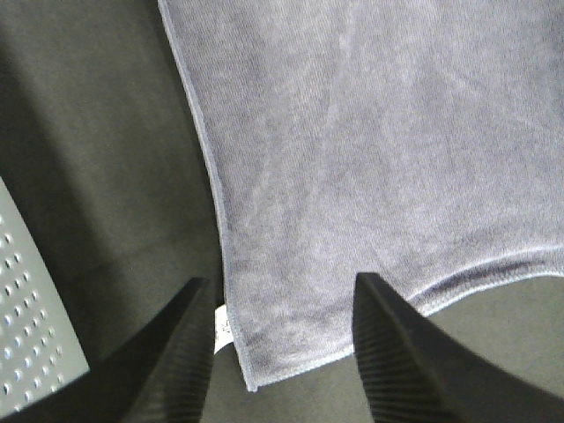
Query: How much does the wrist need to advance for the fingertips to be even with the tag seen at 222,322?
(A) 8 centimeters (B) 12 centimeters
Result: (B) 12 centimeters
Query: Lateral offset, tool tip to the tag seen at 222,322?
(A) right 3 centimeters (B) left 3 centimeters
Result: (B) left 3 centimeters
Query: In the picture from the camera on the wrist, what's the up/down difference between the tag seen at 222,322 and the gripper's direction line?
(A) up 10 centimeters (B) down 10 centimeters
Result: (B) down 10 centimeters
